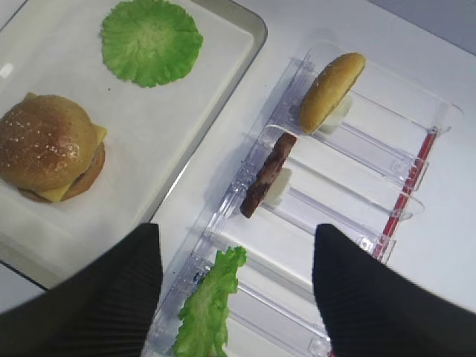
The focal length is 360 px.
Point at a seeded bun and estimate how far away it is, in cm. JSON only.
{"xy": [332, 83], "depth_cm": 32.9}
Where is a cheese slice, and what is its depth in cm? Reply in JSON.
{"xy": [53, 195], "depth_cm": 33.8}
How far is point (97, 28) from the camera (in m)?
0.430
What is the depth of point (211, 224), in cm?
38.6
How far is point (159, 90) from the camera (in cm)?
41.7
